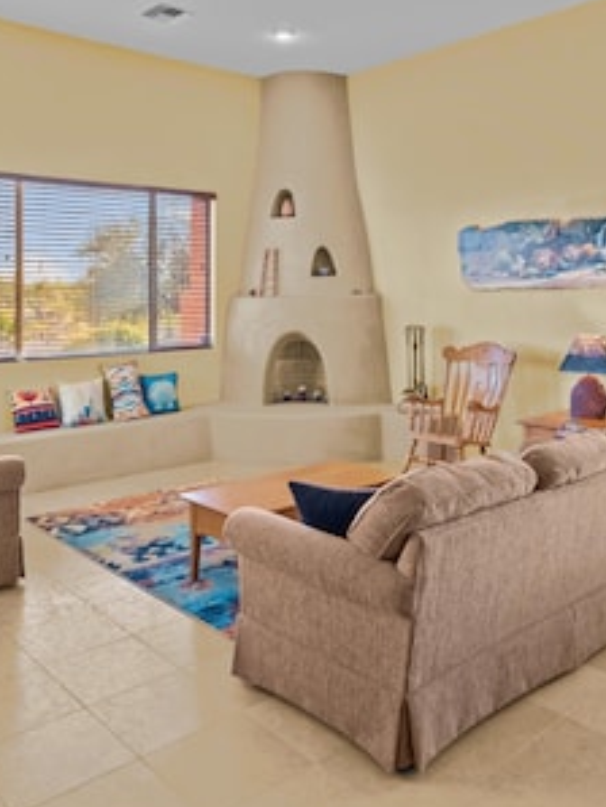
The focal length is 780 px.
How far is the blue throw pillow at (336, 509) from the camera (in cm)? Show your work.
Edge pixels: (288, 484), (374, 492)
True size ≈ 29.9 cm
Apparent size = √((374 - 288)² + (492 - 484)²) = 86 px
Depth = focal length · true size / apparent size = 780 · 29.9 / 86 = 271.2 cm
